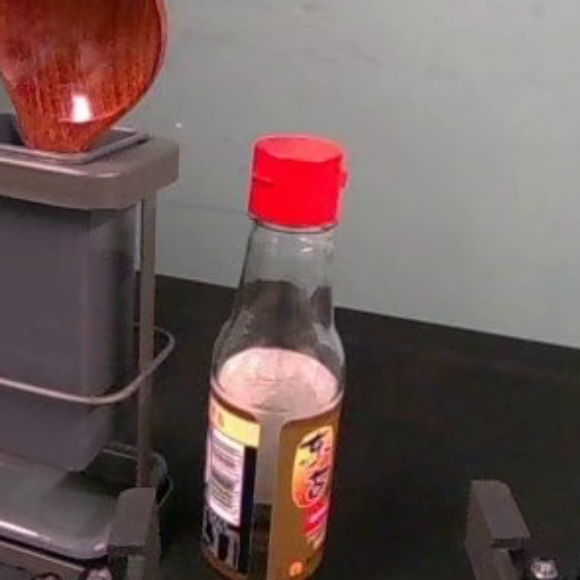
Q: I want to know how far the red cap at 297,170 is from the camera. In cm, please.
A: 22.3 cm.
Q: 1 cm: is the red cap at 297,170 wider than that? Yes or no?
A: Yes.
